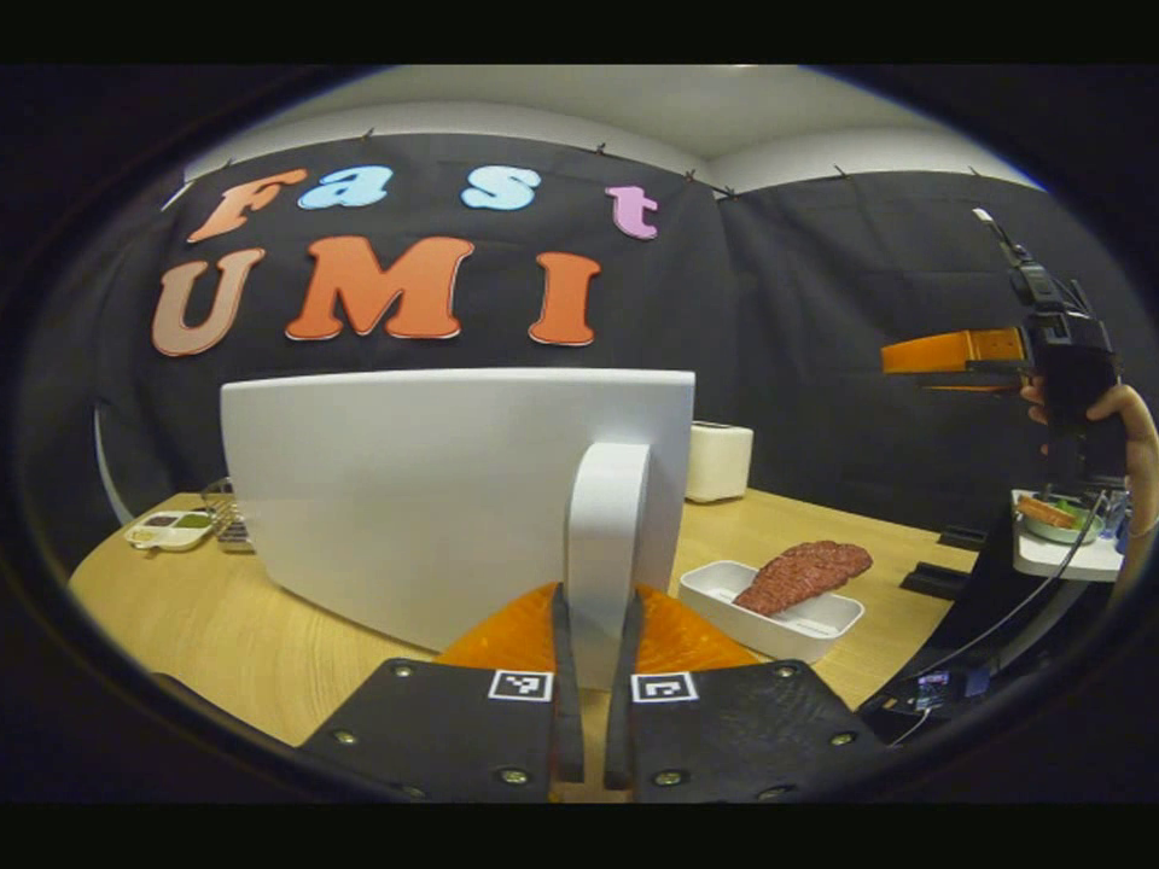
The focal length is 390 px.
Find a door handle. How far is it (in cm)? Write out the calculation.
Location: (603, 532)
Opposite edges: (565, 560), (633, 569)
Size in pixels = √((633 - 565)² + (569 - 560)²) = 69 px
True size ≈ 2.2 cm
Depth = focal length × true size / size in pixels = 390 × 2.2 / 69 = 12.4 cm
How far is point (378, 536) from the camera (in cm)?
16.5
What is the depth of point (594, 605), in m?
0.121
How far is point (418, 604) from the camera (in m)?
0.177
